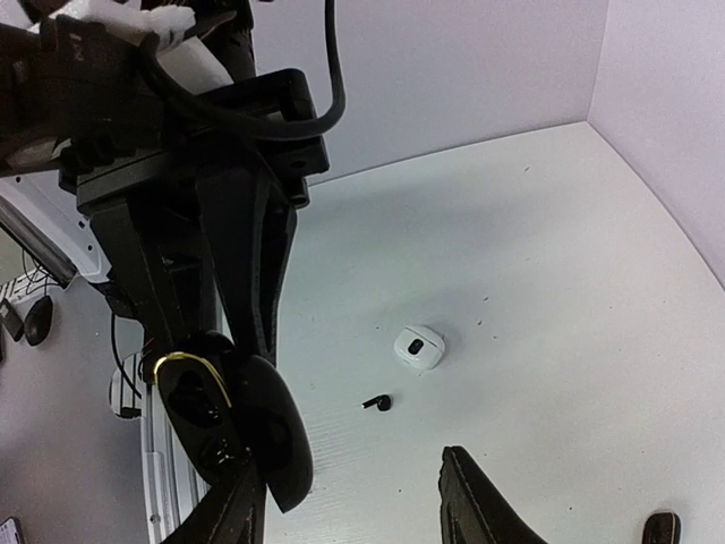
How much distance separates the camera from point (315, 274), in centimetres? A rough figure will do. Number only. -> 53
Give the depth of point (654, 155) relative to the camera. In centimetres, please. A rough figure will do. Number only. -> 49
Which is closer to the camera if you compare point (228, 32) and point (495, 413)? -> point (228, 32)
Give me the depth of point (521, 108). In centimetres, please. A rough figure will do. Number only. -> 59
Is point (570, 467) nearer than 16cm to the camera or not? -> no
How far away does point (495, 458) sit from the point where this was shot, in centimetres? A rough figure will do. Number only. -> 36
